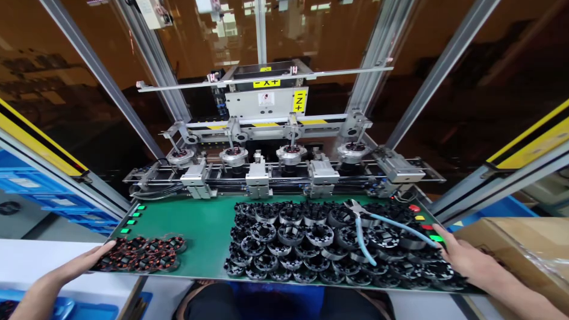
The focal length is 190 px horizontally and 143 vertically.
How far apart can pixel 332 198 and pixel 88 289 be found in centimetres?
78.6

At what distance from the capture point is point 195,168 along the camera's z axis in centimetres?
51.9

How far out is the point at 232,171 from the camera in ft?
2.144

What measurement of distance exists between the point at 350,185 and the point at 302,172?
172 mm

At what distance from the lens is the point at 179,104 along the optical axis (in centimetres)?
111.6

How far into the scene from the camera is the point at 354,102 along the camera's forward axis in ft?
4.039

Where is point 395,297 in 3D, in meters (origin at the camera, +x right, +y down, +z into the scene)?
(0.499, 0.836, 0.897)

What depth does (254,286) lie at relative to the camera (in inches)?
36.70

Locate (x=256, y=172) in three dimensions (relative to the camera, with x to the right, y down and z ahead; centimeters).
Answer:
(-7.7, 4.5, 51.0)

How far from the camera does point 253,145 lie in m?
0.831

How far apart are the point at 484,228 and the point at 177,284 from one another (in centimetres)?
124.0

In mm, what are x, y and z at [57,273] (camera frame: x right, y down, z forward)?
(-472, 315, 274)

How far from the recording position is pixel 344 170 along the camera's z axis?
0.675 metres

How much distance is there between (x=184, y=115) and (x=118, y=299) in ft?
3.976

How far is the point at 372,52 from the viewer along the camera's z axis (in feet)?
3.492

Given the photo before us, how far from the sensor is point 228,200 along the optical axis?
2.024 feet

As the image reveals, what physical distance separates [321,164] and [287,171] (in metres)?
0.149

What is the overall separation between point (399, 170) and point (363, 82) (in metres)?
0.825
